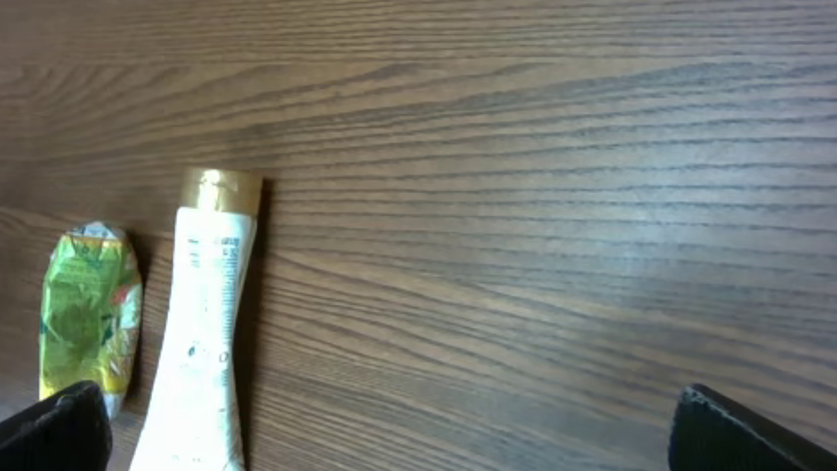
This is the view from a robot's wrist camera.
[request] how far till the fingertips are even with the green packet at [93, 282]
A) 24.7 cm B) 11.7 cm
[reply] A
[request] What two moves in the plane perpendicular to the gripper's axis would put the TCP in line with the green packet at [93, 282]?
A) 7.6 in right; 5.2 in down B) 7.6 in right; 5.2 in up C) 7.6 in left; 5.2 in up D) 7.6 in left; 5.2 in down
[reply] D
